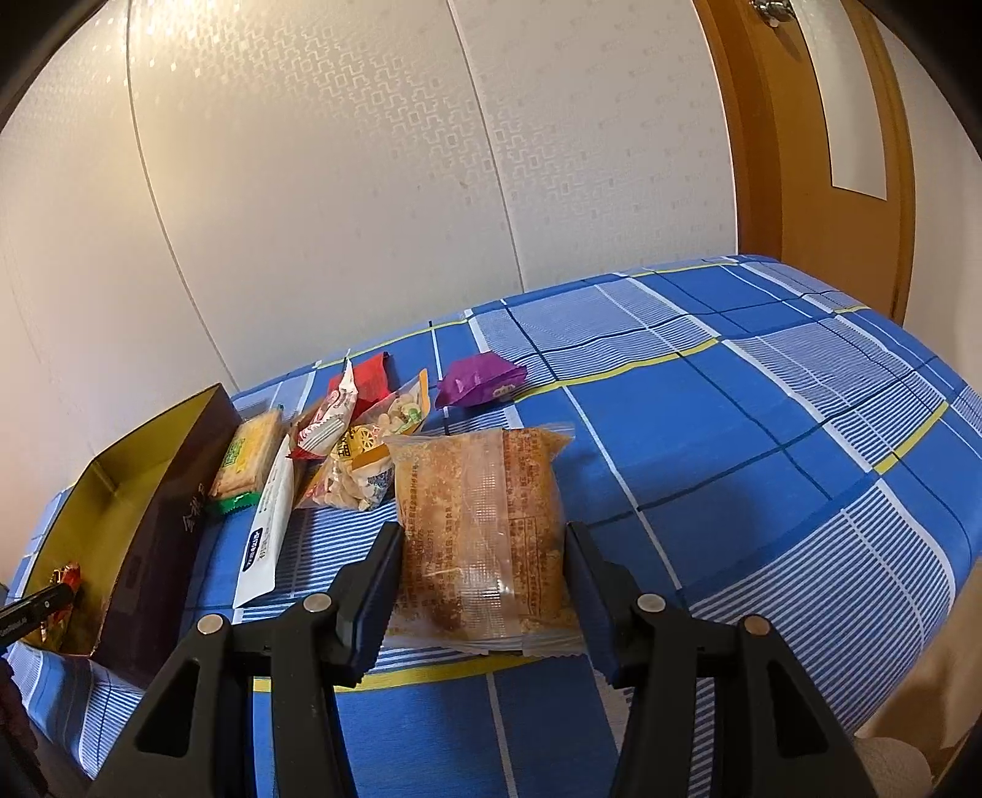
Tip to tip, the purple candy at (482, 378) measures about 5.4cm.
